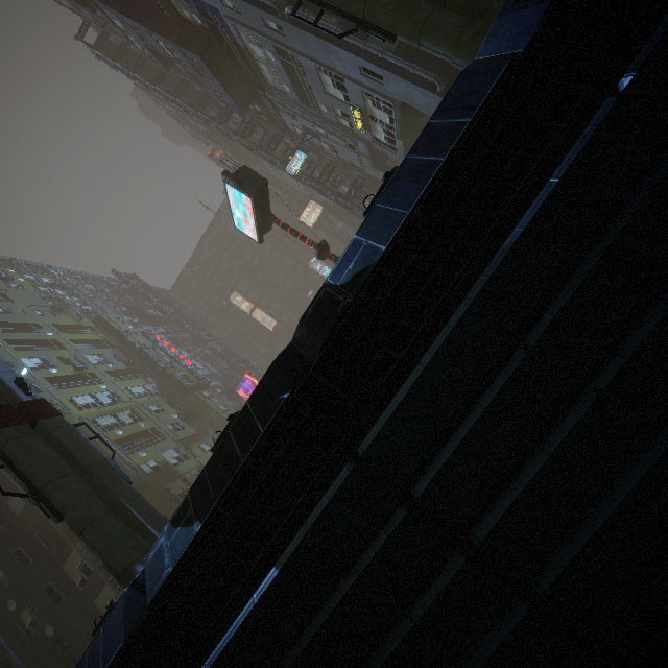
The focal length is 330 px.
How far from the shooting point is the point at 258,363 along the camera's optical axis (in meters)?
65.4

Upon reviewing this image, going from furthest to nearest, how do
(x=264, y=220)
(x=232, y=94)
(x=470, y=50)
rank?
(x=232, y=94) → (x=264, y=220) → (x=470, y=50)

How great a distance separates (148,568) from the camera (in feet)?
22.0

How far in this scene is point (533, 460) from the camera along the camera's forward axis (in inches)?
173

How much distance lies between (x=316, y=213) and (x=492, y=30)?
48.2m

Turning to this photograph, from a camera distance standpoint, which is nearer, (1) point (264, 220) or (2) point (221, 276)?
(1) point (264, 220)

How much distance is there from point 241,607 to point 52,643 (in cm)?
2288

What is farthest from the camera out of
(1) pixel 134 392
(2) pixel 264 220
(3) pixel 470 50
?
(1) pixel 134 392

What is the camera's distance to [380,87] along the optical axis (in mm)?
16047

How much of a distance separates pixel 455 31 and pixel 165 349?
44288mm

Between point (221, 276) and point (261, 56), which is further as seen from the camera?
point (221, 276)

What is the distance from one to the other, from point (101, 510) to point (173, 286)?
72.4m

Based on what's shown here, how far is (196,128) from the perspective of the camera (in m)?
49.8

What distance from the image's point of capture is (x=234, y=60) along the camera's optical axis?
23766 mm

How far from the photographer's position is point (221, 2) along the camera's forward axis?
17.7 meters

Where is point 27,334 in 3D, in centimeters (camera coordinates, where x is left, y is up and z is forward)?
(3064, -5, 3341)

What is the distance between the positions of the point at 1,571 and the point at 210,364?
33.6m

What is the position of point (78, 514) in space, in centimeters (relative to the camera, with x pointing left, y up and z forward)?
(754, -532, 987)

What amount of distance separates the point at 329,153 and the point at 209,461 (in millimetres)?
28839

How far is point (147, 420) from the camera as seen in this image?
32688 mm

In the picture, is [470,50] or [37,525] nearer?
[470,50]

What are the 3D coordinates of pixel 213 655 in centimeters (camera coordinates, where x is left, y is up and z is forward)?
(196, -522, 542)

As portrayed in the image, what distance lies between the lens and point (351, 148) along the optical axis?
25.2 meters
